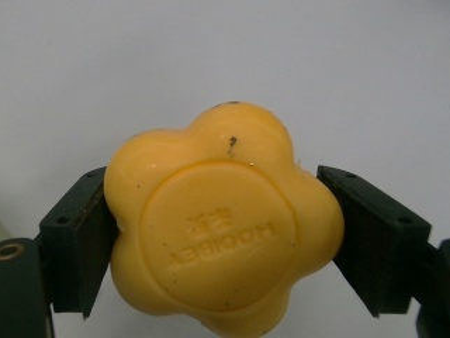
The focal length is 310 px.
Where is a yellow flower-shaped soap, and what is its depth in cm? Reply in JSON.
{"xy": [228, 217], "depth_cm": 6.8}
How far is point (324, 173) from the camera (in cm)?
9.2
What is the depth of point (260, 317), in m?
0.07
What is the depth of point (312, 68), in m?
0.20
